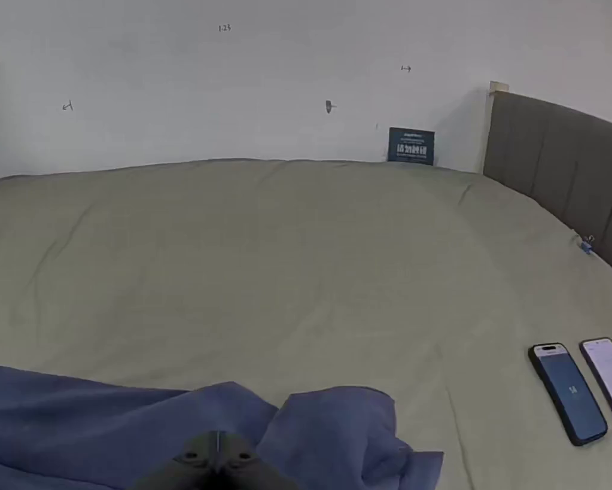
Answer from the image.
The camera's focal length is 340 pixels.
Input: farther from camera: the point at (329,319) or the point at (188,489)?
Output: point at (329,319)
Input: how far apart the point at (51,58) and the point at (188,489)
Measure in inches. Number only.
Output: 57.5
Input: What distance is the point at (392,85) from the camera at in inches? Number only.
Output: 43.2
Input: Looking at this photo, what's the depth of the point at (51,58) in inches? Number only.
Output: 36.0
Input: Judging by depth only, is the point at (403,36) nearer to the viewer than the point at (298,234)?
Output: no
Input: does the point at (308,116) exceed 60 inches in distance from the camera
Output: no
